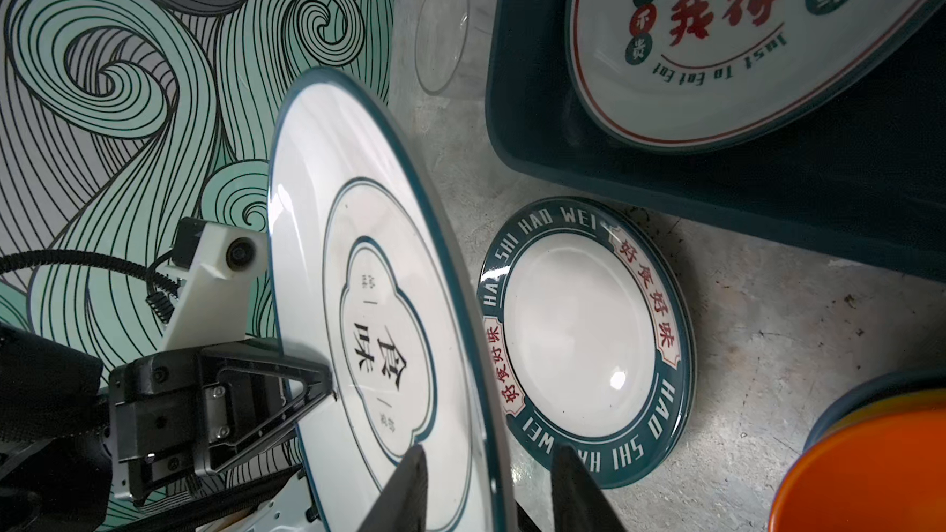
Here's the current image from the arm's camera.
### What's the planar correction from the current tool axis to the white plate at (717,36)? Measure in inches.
4.9 inches to the right; 3.9 inches up

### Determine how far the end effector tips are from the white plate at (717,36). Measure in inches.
8.9 inches

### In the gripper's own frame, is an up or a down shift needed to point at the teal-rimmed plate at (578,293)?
Down

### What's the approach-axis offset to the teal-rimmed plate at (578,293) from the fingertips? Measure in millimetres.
181 millimetres

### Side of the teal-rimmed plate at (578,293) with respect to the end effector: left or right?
Right

